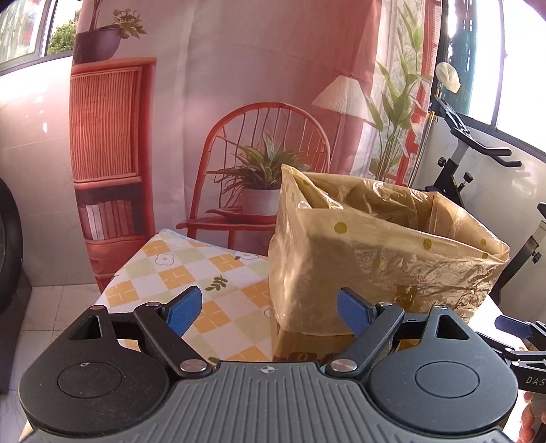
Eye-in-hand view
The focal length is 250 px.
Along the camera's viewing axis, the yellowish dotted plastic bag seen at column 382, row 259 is 209 mm out.
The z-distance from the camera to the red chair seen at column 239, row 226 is 751 mm.
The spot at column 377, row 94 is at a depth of 708 mm.
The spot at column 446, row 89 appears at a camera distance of 1185 mm.
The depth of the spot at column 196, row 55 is 459 mm.
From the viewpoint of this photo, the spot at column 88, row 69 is 362 mm away.
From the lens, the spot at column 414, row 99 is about 778 mm away.
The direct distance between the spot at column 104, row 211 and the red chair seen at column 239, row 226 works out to 387 mm.
